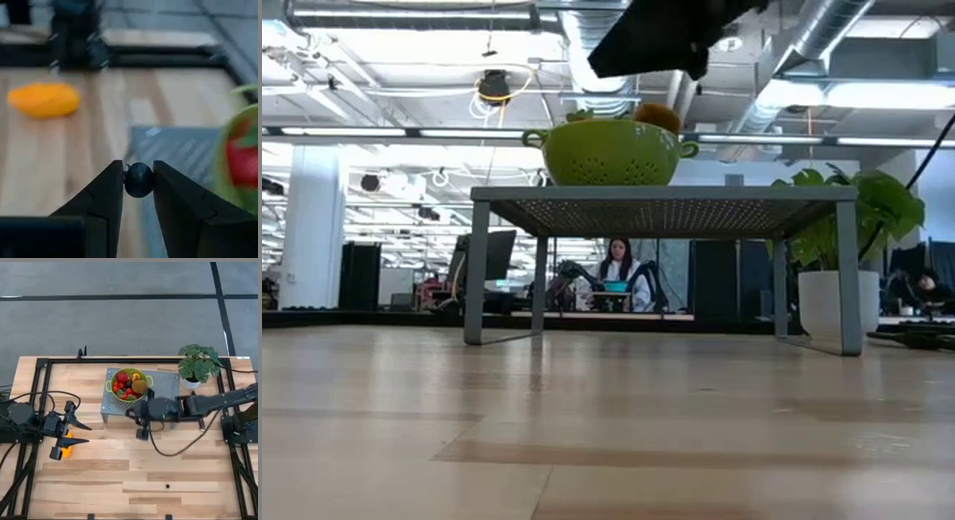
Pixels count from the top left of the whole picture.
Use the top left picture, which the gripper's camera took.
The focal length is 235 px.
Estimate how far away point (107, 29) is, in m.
0.64
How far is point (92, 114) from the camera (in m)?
0.44
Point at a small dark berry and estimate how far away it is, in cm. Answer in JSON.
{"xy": [138, 179], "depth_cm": 10.2}
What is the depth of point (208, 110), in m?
0.48
